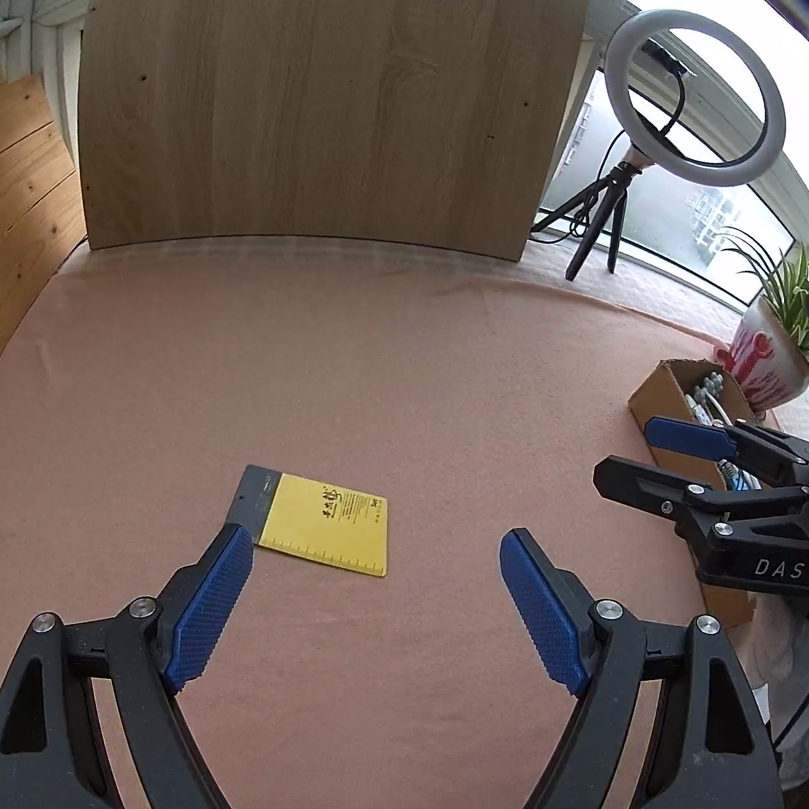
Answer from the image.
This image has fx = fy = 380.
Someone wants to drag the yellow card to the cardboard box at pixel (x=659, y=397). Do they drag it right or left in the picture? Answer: right
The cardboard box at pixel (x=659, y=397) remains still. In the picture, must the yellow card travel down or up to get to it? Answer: up
